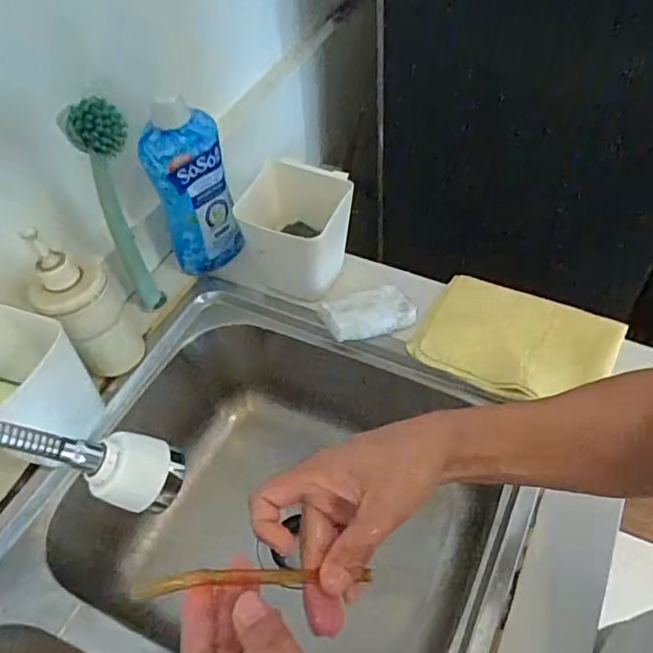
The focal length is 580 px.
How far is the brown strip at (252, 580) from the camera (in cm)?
32.7
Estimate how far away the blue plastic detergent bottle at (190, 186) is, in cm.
68.9
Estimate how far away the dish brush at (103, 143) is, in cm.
62.0
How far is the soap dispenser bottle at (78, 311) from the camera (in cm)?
59.9
